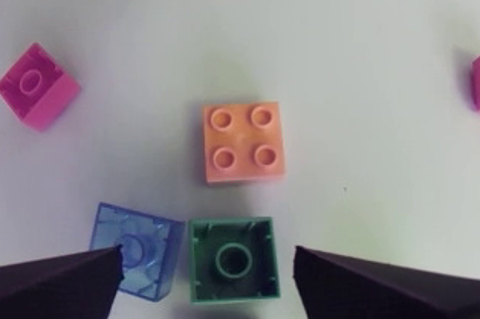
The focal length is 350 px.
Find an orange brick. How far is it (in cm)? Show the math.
Position in the image: (242, 127)
Edge pixels: (205, 144), (282, 140)
Apparent size = √((282 − 205)² + (144 − 140)²) = 77 px
Real size ≈ 3.0 cm
Depth = focal length × real size / apparent size = 350 × 3.0 / 77 = 13.6 cm
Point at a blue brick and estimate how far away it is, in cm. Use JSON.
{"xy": [139, 231], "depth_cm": 13.1}
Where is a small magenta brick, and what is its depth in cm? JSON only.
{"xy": [37, 89], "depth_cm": 14.4}
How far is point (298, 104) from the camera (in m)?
0.156
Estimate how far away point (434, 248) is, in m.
0.137
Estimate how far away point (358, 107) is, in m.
0.154
